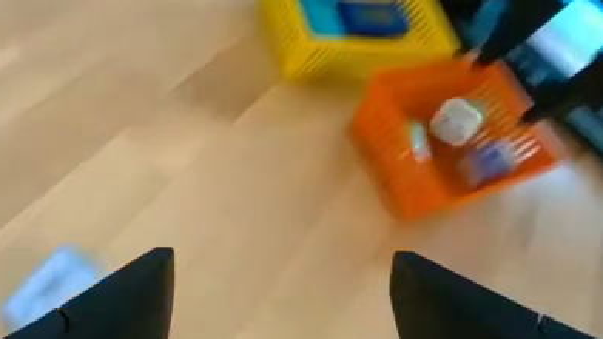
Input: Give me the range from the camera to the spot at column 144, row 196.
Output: 30.3 cm
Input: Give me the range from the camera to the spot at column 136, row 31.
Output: 36.3 cm
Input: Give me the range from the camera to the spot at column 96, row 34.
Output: 34.3 cm
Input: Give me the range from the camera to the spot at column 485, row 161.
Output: 42.9 cm
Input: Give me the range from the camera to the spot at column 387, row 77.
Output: 38.7 cm
